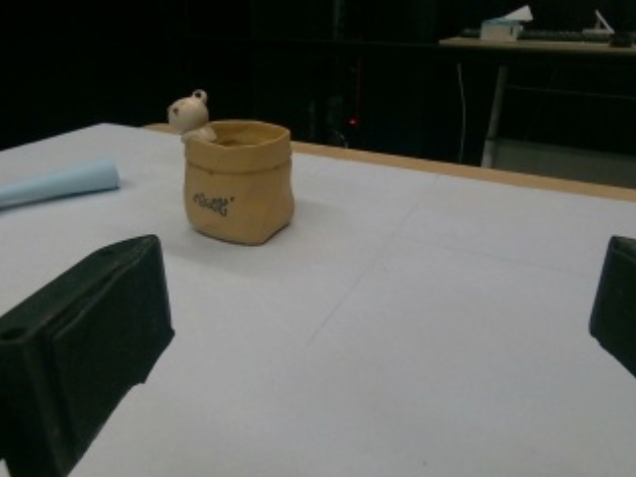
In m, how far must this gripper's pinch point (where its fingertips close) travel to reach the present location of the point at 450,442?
0.11

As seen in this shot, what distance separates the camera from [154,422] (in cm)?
18.9

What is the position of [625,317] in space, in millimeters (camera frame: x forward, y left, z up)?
(78, -58, -15)

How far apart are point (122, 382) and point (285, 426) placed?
0.12 m

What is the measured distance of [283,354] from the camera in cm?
22.2

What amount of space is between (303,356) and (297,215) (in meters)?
0.17

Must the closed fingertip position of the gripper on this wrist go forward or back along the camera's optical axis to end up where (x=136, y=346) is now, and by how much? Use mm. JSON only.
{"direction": "back", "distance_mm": 33}

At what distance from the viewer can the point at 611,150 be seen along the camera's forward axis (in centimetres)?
148.8

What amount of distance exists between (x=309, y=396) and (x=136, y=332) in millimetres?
135

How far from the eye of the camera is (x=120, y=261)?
78 mm

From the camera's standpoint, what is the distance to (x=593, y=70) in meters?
1.43

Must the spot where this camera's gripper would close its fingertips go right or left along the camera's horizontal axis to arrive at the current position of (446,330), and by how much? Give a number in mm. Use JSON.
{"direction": "right", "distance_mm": 55}

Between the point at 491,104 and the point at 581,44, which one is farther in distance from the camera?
the point at 491,104

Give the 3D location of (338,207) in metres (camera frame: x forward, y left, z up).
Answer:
(0.382, -0.019, 0.027)

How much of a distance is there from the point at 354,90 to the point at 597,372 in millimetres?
1964

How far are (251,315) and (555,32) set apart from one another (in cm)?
149.9

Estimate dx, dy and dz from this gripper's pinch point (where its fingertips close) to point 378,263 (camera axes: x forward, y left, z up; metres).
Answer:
(0.186, -0.027, -0.011)

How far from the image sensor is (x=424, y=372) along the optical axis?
0.21 meters

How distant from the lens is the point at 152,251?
3.33 inches

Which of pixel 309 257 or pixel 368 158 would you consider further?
pixel 368 158

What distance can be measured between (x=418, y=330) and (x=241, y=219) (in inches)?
5.86

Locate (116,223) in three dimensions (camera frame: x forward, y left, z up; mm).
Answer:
(365, 165, 12)

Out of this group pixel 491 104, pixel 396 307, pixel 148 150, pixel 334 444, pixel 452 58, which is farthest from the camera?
pixel 491 104

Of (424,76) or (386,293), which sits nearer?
(386,293)

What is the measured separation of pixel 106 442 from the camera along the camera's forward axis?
0.595ft

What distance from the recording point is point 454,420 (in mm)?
182

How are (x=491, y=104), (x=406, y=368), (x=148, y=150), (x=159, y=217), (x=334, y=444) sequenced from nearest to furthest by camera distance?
1. (x=334, y=444)
2. (x=406, y=368)
3. (x=159, y=217)
4. (x=148, y=150)
5. (x=491, y=104)
